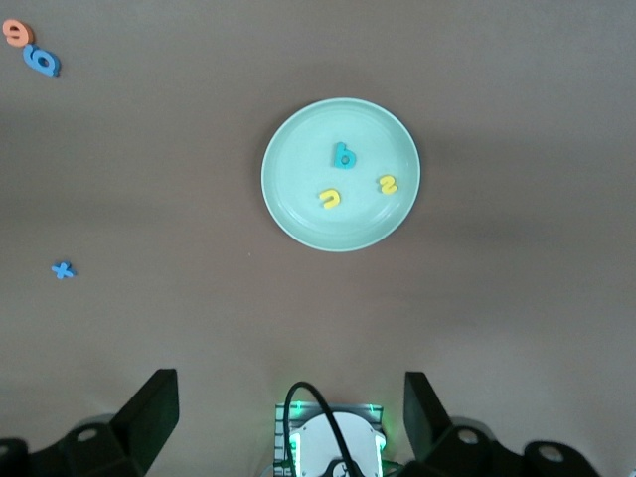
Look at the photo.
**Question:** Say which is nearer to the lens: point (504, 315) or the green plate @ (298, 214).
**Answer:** green plate @ (298, 214)

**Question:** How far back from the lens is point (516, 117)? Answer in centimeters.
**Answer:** 47.5

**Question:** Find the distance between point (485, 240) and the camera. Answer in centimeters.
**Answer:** 55.2

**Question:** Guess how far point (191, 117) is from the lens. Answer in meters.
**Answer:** 0.467

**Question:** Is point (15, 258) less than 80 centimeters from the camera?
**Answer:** Yep

